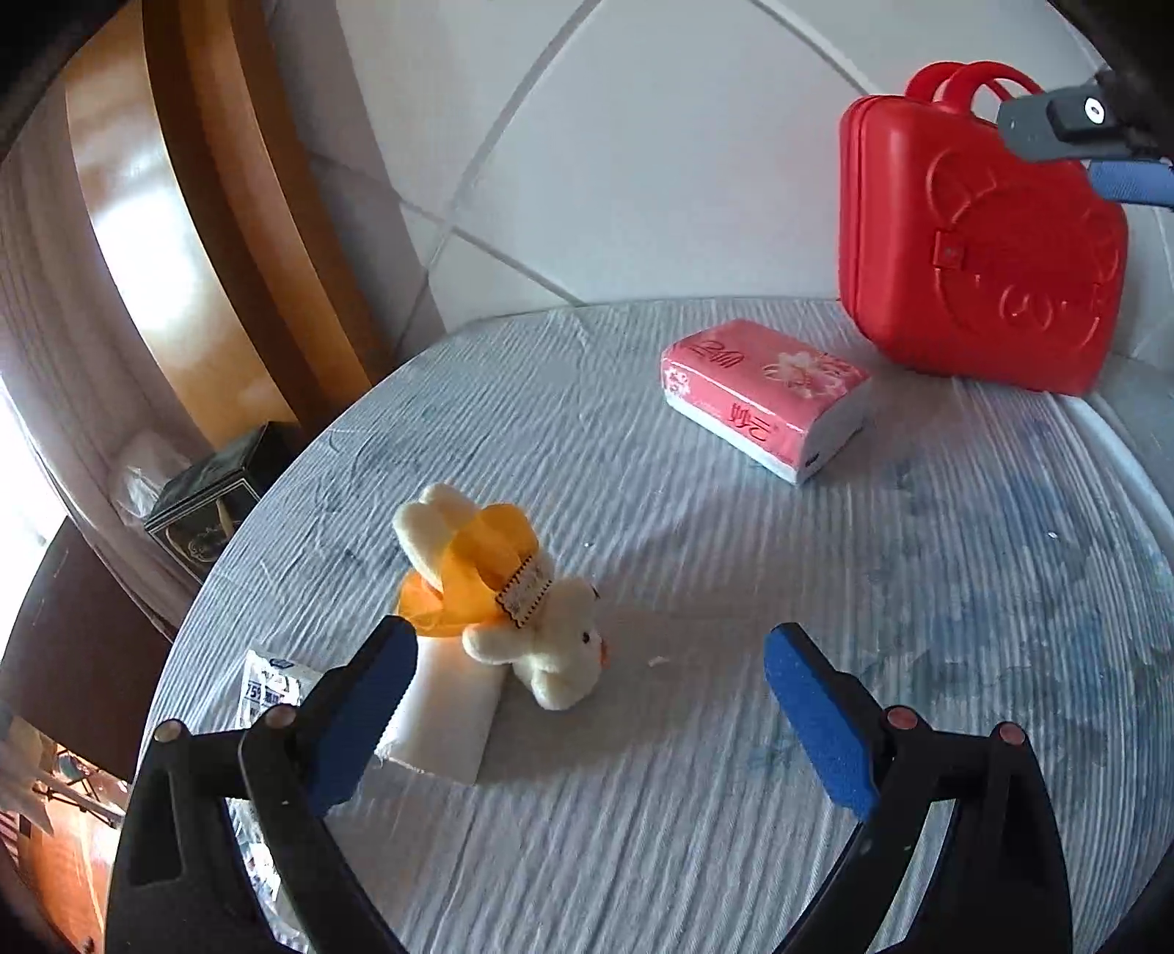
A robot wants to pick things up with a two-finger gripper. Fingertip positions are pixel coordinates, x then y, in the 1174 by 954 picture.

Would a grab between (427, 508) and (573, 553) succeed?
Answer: Yes

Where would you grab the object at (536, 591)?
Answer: [[409, 655], [519, 492]]

